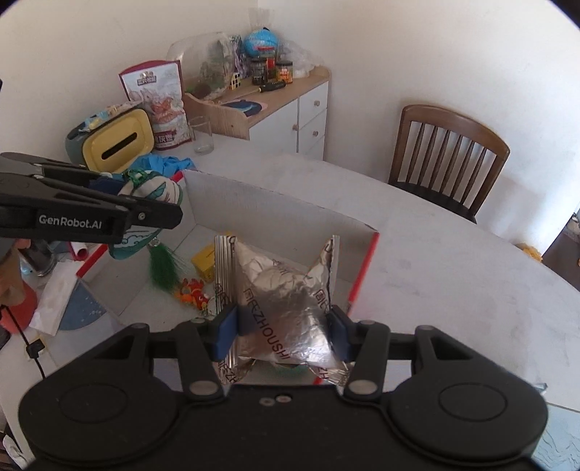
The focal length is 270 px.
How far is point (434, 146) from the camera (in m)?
0.906
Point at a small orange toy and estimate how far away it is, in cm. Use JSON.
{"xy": [190, 294], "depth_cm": 33.9}
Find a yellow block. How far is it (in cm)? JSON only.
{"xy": [205, 261], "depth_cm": 34.9}
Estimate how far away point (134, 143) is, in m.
0.522
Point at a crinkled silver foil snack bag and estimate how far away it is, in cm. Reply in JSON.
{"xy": [286, 308], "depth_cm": 12.8}
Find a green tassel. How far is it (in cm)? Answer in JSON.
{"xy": [163, 266], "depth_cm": 35.9}
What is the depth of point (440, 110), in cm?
77.2
